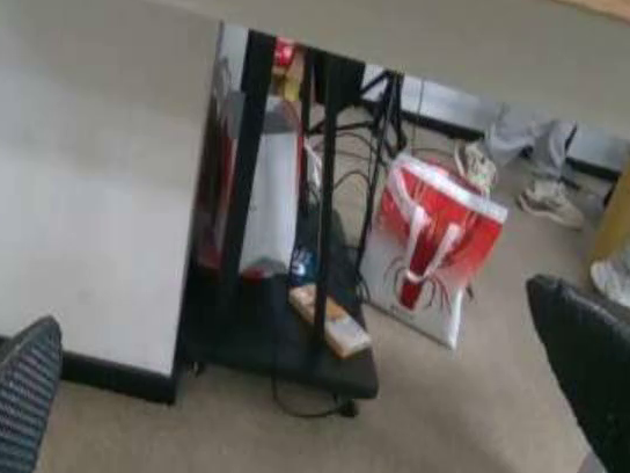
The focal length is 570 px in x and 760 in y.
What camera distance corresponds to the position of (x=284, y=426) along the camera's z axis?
1.076 metres

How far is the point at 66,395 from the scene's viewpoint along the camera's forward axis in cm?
95.3

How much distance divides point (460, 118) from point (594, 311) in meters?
3.108

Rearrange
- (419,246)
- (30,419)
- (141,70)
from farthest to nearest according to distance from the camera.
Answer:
(419,246) > (141,70) > (30,419)

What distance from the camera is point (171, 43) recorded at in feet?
2.666

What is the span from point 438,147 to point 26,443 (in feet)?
9.467

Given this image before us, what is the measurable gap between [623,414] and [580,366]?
0.011 meters

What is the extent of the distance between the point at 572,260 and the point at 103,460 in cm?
185.0

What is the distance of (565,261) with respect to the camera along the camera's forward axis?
217.3 cm

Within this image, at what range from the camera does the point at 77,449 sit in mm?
881

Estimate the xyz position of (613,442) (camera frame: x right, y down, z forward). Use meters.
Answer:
(0.048, 0.026, 0.098)

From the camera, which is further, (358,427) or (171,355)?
(358,427)

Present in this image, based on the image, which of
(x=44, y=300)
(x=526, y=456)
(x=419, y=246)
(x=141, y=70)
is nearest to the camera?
(x=141, y=70)

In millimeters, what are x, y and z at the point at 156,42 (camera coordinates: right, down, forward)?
(-230, -211, 810)

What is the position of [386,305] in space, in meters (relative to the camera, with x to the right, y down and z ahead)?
(0.182, 0.138, 1.489)

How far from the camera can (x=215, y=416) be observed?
1.034 meters

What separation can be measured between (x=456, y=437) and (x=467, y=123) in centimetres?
209.8

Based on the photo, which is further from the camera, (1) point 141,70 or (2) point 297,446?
(2) point 297,446

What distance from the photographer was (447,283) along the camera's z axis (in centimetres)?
141.7

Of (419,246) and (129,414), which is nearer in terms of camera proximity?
(129,414)

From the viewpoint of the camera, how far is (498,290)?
5.983 feet

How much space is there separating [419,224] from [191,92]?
0.729 meters

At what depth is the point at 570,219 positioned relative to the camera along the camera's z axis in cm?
254.6
